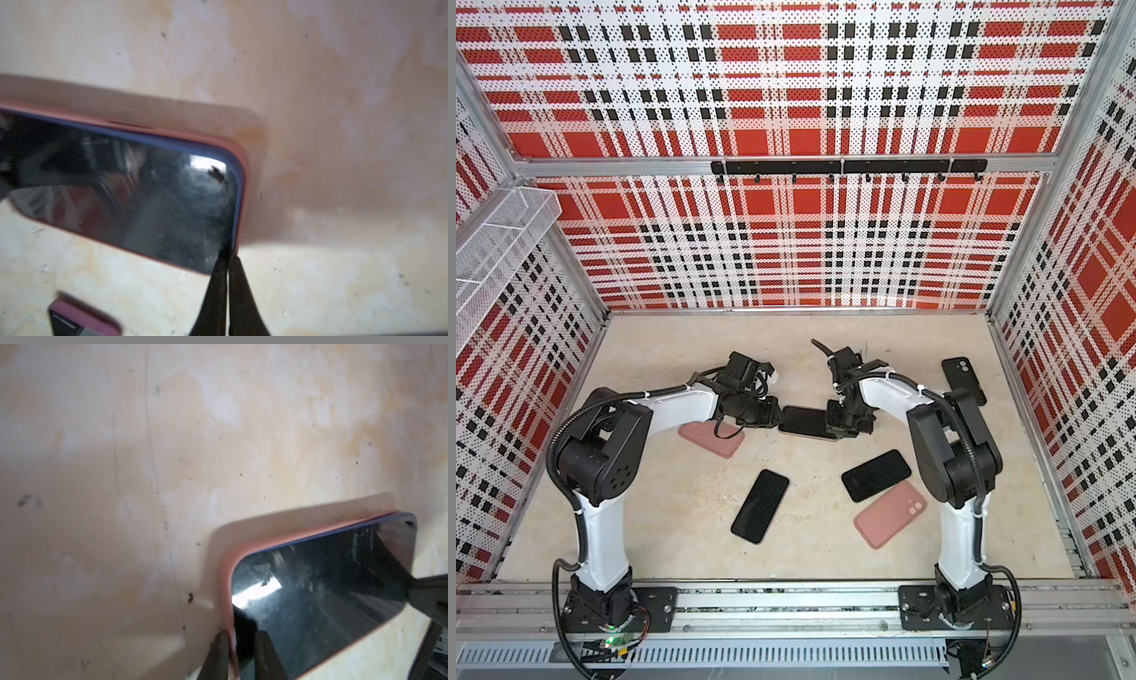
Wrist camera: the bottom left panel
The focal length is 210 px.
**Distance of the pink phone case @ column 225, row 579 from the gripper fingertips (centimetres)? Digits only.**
3.1

